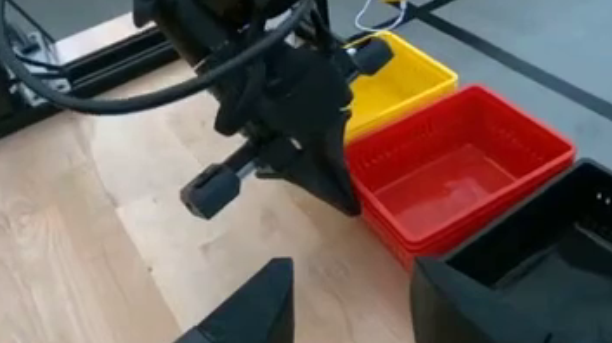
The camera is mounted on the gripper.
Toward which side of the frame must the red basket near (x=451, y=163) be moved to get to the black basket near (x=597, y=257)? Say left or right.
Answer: right
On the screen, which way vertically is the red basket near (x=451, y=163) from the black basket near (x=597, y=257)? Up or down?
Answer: up
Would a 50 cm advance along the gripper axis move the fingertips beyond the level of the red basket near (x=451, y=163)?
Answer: yes
